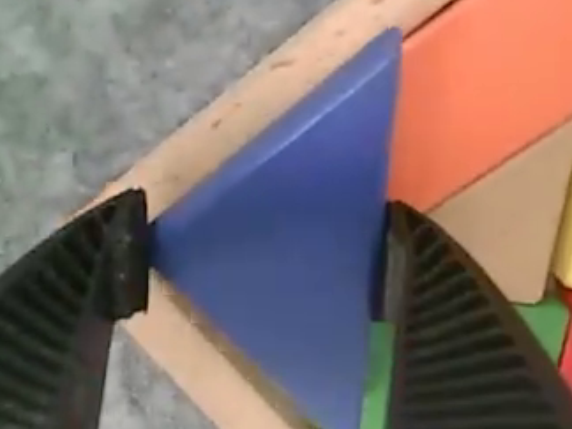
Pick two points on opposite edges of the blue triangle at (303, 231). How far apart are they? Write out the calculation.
Physical span ≈ 3.6 cm
Edges: (155, 219), (384, 239)
Span in the image = √((384 - 155)² + (239 - 219)²) = 230 px
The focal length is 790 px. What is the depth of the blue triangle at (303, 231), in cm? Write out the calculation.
Distance from the camera = focal length · physical span / span in the image = 790 · 3.6 / 230 = 12.4 cm
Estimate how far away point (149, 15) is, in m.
0.137
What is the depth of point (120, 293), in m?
0.112
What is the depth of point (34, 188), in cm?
14.3
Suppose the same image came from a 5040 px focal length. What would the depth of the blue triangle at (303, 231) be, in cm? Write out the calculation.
Distance from the camera = focal length · physical span / span in the image = 5040 · 3.6 / 230 = 78.9 cm
